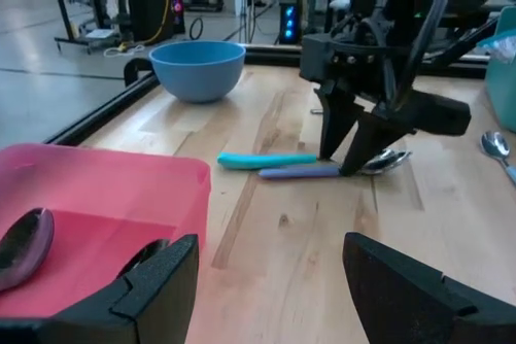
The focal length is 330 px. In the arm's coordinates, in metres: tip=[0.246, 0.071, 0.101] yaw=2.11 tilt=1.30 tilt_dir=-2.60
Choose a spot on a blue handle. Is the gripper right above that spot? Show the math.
Blue handle: pixel (234, 161)
Spot straight below the gripper: below the image
Gap right in the image ≈ -0.021 m
Gap up in the image ≈ 0.239 m
Image right, in the arm's axes = (cos(yaw), sin(yaw)) = (cos(2.11), sin(2.11)) = (-0.513, 0.858)
Image up, in the arm's axes = (-sin(yaw), cos(yaw)) = (-0.858, -0.513)
Move = gap right × image right + gap up × image up = -0.021 × (-0.513, 0.858) + 0.239 × (-0.858, -0.513) = (-0.194, -0.141) m
New position = tip + move = (0.246, 0.071) + (-0.194, -0.141) = (0.052, -0.070) m
Distance to move = √((-0.194)² + (-0.141)²) = 0.240 m
Lined up (within 0.02 m)? 0.240 ≥ 0.02, so no
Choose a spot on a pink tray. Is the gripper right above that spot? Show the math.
Pink tray: pixel (127, 199)
Spot straight below the gripper: below the image
Gap right in the image ≈ -0.114 m
Gap up in the image ≈ 0.156 m
Image right, in the arm's axes = (cos(yaw), sin(yaw)) = (cos(2.11), sin(2.11)) = (-0.513, 0.858)
Image up, in the arm's axes = (-sin(yaw), cos(yaw)) = (-0.858, -0.513)
Move = gap right × image right + gap up × image up = -0.114 × (-0.513, 0.858) + 0.156 × (-0.858, -0.513) = (-0.075, -0.178) m
New position = tip + move = (0.246, 0.071) + (-0.075, -0.178) = (0.171, -0.107) m
Distance to move = √((-0.075)² + (-0.178)²) = 0.193 m
Lined up (within 0.02 m)? 0.193 ≥ 0.02, so no
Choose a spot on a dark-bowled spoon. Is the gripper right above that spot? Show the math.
Dark-bowled spoon: pixel (19, 253)
Spot straight below the gripper: below the image
Gap right in the image ≈ -0.179 m
Gap up in the image ≈ 0.093 m
Image right, in the arm's axes = (cos(yaw), sin(yaw)) = (cos(2.11), sin(2.11)) = (-0.513, 0.858)
Image up, in the arm's axes = (-sin(yaw), cos(yaw)) = (-0.858, -0.513)
Move = gap right × image right + gap up × image up = -0.179 × (-0.513, 0.858) + 0.093 × (-0.858, -0.513) = (0.012, -0.201) m
New position = tip + move = (0.246, 0.071) + (0.012, -0.201) = (0.258, -0.130) m
Distance to move = √(0.012² + (-0.201)²) = 0.201 m
Lined up (within 0.02 m)? 0.201 ≥ 0.02, so no
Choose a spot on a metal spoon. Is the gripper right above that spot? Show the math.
Metal spoon: pixel (495, 147)
Spot straight below the gripper: below the image
Gap right in the image ≈ 0.286 m
Gap up in the image ≈ 0.268 m
Image right, in the arm's axes = (cos(yaw), sin(yaw)) = (cos(2.11), sin(2.11)) = (-0.513, 0.858)
Image up, in the arm's axes = (-sin(yaw), cos(yaw)) = (-0.858, -0.513)
Move = gap right × image right + gap up × image up = 0.286 × (-0.513, 0.858) + 0.268 × (-0.858, -0.513) = (-0.377, 0.108) m
New position = tip + move = (0.246, 0.071) + (-0.377, 0.108) = (-0.131, 0.179) m
Distance to move = √((-0.377)² + 0.108²) = 0.392 m
Lined up (within 0.02 m)? 0.392 ≥ 0.02, so no
